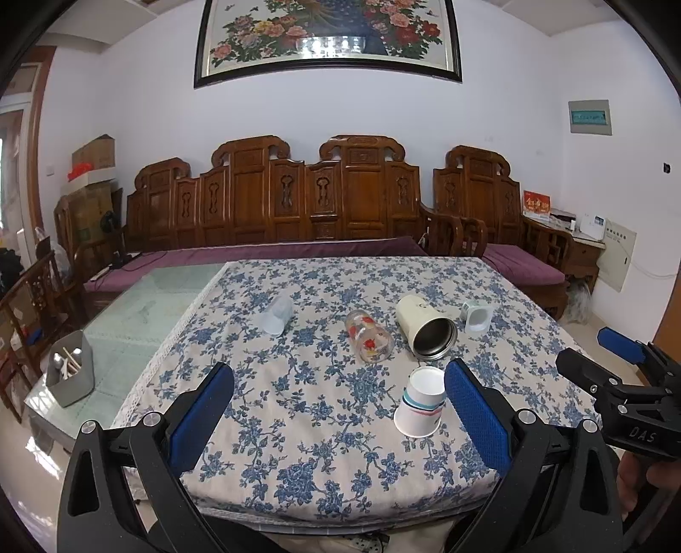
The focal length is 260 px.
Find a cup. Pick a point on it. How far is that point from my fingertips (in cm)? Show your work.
Where the fingertips would meet: at (339, 357), depth ≈ 13.1 cm
Cup: at (433, 346), depth ≈ 47.8 cm
Forward = object depth − fingertip depth = 47.8 − 13.1 = 34.7 cm
Right of the fingertips ≈ 18.3 cm
Down from the fingertips ≈ 7.7 cm
Total distance = √(forward² + right² + down²) = √(34.7² + 18.3² + 7.7²) = 40.0 cm
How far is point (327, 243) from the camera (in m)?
1.455
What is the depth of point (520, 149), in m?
1.389
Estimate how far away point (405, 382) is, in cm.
41.2
